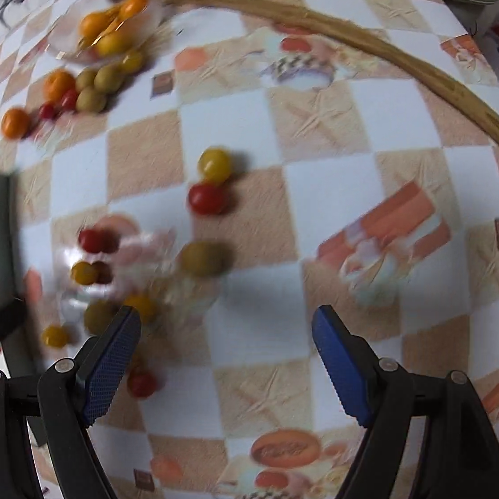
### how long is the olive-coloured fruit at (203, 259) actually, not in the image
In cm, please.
3.6

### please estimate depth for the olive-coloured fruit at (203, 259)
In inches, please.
6.3

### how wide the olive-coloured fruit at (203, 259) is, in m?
0.022

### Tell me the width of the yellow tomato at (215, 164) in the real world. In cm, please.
2.3

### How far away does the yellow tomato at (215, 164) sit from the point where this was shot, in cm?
16.2

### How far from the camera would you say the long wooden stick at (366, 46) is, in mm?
159

